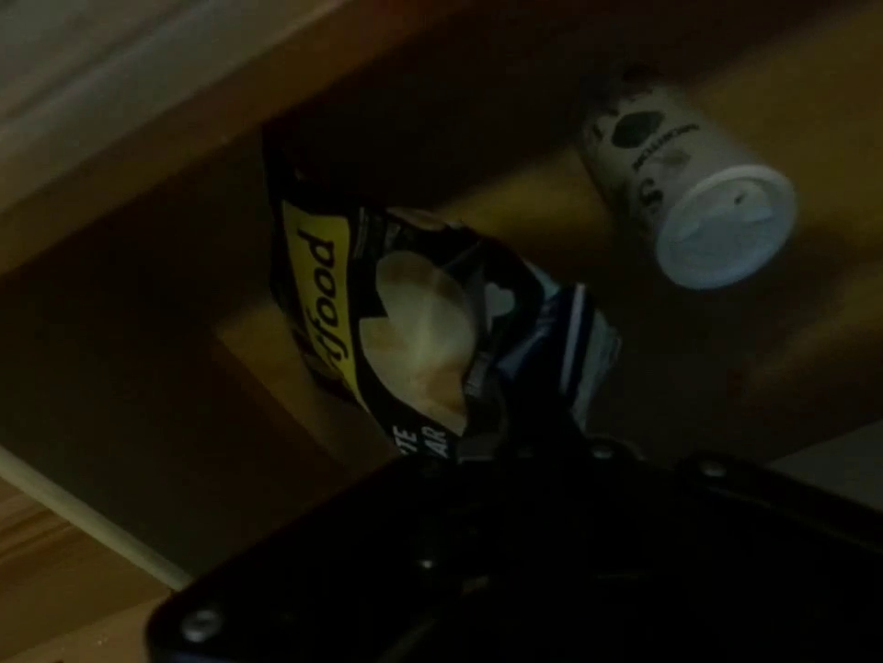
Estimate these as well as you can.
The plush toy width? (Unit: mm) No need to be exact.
I can't see the plush toy here.
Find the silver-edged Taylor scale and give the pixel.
I'd need a view that shows the silver-edged Taylor scale, and this one doesn't.
